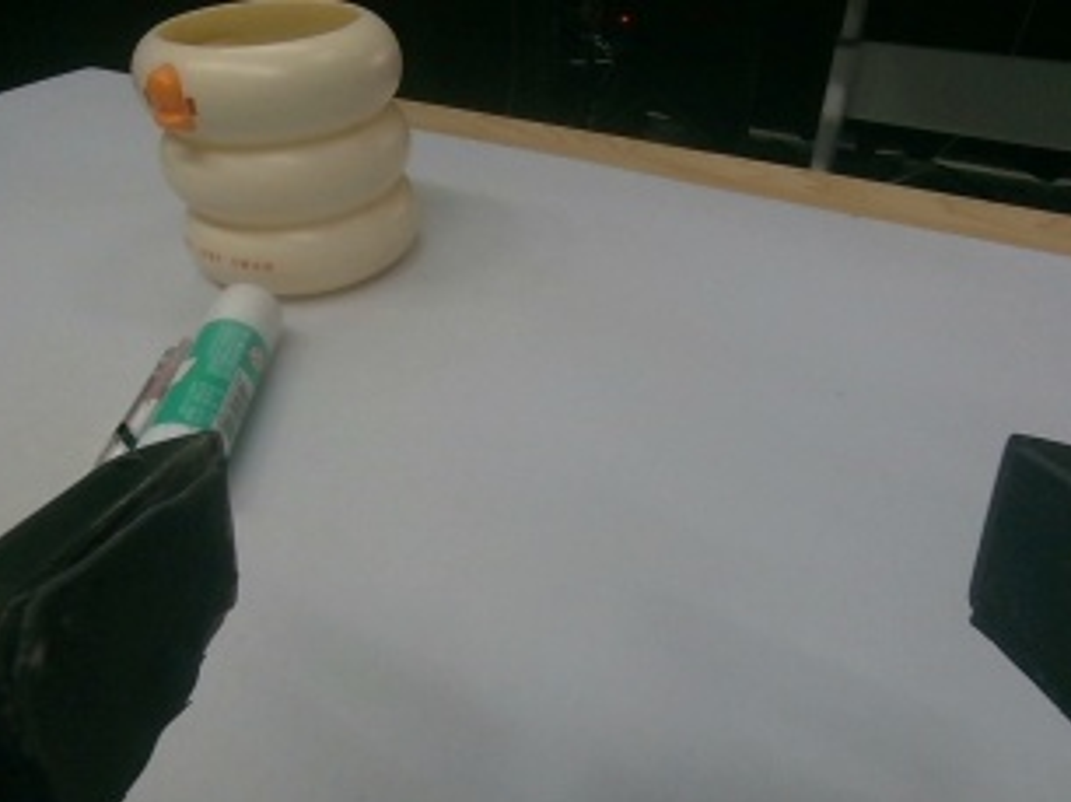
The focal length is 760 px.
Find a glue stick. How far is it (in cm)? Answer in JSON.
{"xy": [218, 376], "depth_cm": 24.4}
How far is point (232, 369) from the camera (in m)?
0.250
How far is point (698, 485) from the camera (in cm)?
23.4
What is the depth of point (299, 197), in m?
0.292
